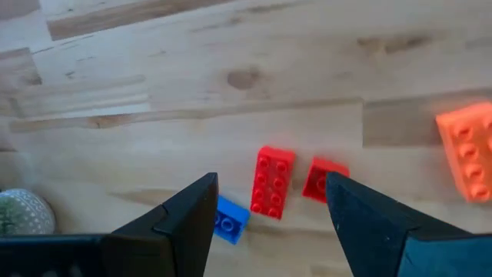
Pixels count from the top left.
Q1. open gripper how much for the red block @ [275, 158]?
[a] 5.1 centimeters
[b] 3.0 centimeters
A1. b

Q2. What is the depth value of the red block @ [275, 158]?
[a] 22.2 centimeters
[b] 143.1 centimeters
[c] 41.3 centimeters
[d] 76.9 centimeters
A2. a

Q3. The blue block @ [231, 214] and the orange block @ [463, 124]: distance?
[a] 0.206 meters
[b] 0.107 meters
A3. a

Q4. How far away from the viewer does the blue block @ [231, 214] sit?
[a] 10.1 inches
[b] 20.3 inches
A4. a

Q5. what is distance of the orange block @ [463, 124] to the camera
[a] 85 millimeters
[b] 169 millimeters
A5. b

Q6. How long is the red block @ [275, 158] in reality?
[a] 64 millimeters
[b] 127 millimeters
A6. a

